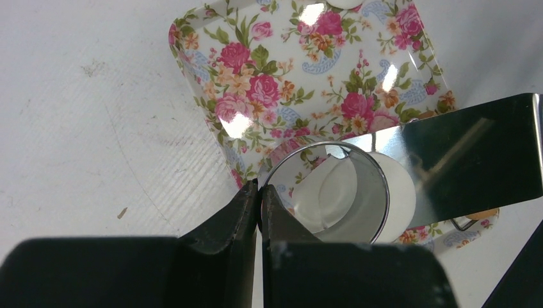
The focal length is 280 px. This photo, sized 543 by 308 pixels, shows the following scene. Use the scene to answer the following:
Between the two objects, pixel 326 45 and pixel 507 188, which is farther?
pixel 326 45

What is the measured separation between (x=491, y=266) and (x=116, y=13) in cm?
43.6

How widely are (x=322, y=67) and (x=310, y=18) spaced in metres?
0.045

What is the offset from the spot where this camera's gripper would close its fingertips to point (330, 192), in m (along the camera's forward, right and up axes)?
(0.029, 0.044, -0.005)

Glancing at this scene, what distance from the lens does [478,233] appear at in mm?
261

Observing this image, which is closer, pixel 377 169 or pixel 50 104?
pixel 377 169

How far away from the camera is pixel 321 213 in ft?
0.587

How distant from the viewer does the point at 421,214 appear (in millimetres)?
185

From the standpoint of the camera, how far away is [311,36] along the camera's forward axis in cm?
25.4

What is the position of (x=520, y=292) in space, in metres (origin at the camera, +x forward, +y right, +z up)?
(0.285, 0.260, -0.140)

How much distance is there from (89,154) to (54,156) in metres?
0.030

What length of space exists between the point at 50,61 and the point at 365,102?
0.929 feet

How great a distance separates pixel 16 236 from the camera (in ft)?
0.788

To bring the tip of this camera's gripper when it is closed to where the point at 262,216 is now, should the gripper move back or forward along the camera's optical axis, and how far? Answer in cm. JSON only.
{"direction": "back", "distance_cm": 5.0}

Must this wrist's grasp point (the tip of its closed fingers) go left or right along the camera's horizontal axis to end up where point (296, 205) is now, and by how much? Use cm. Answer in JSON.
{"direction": "right", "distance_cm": 2.2}

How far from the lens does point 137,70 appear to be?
24.4cm

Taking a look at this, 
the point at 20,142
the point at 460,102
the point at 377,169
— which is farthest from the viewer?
the point at 460,102

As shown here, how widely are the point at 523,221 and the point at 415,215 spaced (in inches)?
7.58

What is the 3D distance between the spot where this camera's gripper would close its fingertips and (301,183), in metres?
0.037

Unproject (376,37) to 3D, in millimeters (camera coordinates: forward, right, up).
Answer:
(259, 101, 113)

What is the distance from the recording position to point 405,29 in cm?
25.9

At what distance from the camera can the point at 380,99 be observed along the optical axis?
26.1 cm

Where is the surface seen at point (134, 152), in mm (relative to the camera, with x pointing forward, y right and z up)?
(247, -121, 5)

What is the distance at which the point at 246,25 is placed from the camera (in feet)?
0.818

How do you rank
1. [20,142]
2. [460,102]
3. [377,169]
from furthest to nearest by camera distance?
[460,102] > [20,142] > [377,169]

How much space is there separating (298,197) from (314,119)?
102 mm

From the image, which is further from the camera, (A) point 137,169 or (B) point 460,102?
(B) point 460,102
